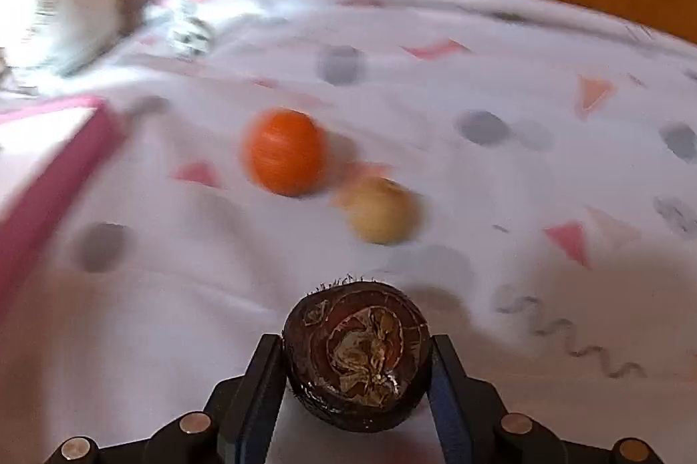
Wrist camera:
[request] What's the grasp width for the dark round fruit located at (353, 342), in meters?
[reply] 0.038
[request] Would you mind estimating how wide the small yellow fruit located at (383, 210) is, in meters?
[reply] 0.030
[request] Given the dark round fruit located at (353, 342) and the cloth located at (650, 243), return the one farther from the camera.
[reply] cloth
